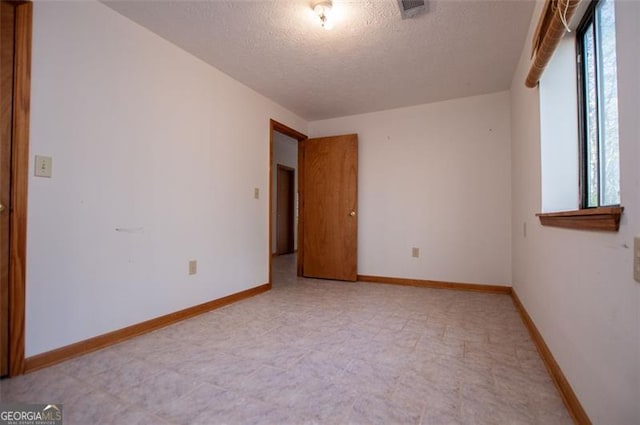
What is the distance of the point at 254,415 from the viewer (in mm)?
1245

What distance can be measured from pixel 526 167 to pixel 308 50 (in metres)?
1.96

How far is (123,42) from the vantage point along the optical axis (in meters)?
2.01

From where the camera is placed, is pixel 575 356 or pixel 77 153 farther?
pixel 77 153

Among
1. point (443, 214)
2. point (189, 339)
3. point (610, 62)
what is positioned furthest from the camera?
point (443, 214)

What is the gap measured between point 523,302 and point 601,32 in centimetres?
196

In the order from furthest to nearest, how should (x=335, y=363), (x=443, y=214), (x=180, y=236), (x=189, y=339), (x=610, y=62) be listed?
(x=443, y=214) > (x=180, y=236) > (x=189, y=339) > (x=335, y=363) > (x=610, y=62)

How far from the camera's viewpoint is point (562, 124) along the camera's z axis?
5.56ft

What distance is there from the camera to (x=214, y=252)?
2.72m

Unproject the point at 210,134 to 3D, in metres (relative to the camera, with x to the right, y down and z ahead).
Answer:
(-0.98, -0.70, 2.69)

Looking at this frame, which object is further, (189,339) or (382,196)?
(382,196)

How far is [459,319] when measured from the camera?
2402mm

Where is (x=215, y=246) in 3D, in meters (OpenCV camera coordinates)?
(-0.96, 0.31, 2.73)

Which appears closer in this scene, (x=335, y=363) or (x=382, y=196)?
(x=335, y=363)

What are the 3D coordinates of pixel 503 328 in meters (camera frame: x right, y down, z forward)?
(1.36, 0.86, 2.21)

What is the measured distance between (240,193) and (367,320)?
67.8 inches

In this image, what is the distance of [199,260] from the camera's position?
8.43ft

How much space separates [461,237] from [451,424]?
2.55m

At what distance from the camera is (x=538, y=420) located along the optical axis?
3.98 feet

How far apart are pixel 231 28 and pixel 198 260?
182 centimetres

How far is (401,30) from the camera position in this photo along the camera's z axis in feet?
7.01

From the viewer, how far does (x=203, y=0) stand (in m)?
1.85

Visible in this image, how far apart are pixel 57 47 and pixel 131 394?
1.90 meters
